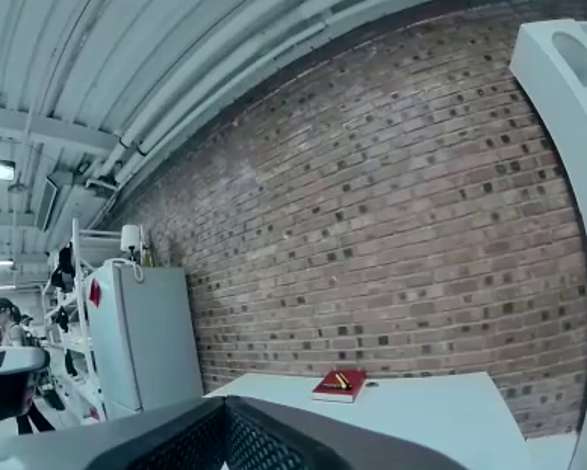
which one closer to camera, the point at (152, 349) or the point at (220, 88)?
The nearer one is the point at (152, 349).
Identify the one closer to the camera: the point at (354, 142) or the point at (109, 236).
Looks like the point at (354, 142).
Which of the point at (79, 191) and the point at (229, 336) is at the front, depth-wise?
The point at (229, 336) is closer to the camera.
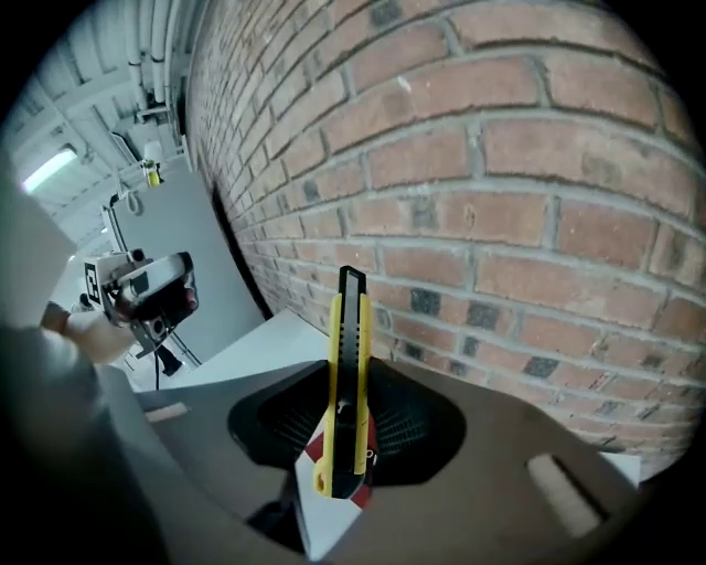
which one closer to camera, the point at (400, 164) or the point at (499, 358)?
The nearer one is the point at (400, 164).
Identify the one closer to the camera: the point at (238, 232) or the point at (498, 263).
Looks like the point at (498, 263).
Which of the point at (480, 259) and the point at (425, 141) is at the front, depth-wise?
The point at (425, 141) is closer to the camera.
